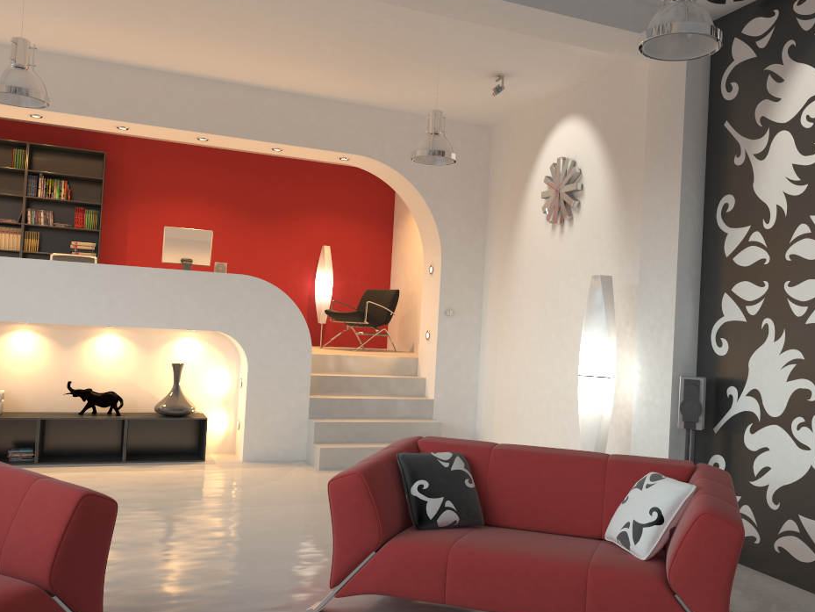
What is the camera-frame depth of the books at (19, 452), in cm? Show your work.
Edge pixels: (8, 453), (34, 452)
Actual size across the line of sight: about 22.2 cm
Size in the image = sqrt((34 - 8)^2 + (453 - 452)^2) = 26 px
Focal length: about 780 px
Distance from the camera = focal length * actual size / size in the image = 780 * 22.2 / 26 = 666.0 cm
